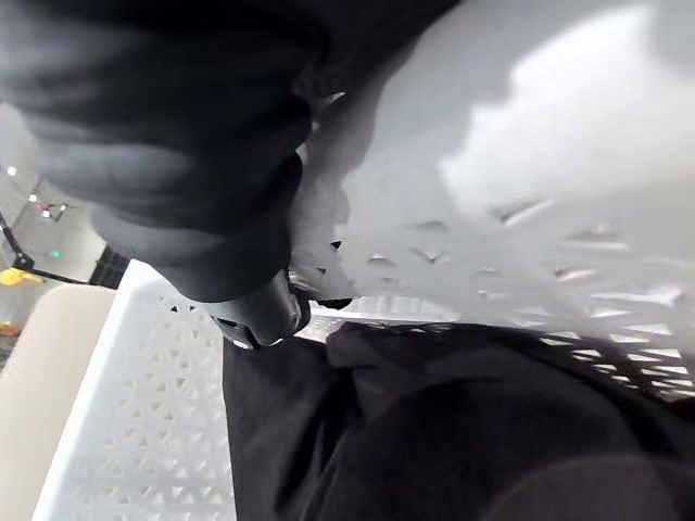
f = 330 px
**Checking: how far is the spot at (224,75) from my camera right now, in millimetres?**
About 44 mm.

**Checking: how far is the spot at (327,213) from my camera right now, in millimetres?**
About 74 mm.

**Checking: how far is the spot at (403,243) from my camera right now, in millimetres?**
About 72 mm.

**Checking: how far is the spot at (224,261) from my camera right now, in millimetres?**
About 64 mm.

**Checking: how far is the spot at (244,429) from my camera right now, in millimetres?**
About 155 mm.

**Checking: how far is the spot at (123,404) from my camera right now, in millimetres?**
About 163 mm.

